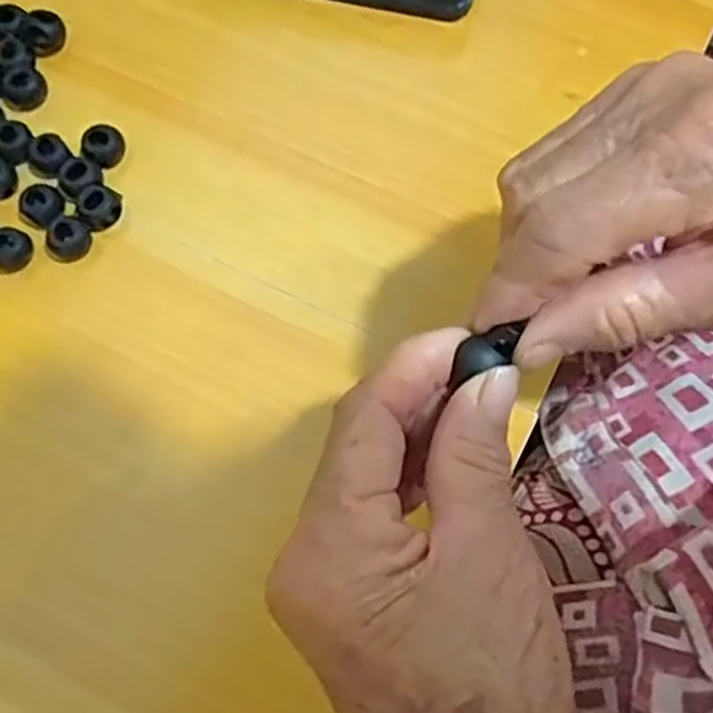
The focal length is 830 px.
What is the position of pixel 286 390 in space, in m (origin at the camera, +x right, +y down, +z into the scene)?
(-0.027, 0.013, 0.329)

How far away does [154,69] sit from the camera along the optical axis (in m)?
0.378

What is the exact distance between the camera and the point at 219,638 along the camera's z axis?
306 millimetres

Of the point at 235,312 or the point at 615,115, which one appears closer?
the point at 615,115

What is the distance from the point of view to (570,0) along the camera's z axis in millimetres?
366

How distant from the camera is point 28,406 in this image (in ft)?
1.114

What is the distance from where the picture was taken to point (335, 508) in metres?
0.204

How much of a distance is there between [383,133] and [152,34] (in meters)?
0.119

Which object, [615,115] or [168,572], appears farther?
[168,572]

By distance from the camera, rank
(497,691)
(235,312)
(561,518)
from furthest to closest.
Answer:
(235,312)
(561,518)
(497,691)

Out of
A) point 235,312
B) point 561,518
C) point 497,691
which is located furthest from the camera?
point 235,312

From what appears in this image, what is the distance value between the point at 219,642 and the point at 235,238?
158 millimetres

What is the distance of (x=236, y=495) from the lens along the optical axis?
32.1 centimetres

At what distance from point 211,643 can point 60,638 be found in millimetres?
56

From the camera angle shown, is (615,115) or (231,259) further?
(231,259)

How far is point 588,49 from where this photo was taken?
0.361m

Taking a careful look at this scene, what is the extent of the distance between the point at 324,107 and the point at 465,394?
7.33 inches

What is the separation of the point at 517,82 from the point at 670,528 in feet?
0.658

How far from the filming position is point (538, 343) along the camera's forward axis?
228mm

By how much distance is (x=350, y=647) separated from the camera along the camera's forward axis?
0.651 feet

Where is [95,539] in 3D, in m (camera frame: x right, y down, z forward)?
(-0.098, 0.069, 0.323)

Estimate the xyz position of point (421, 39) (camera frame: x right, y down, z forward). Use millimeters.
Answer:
(29, -142, 368)

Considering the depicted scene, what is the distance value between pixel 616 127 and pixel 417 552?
4.69 inches
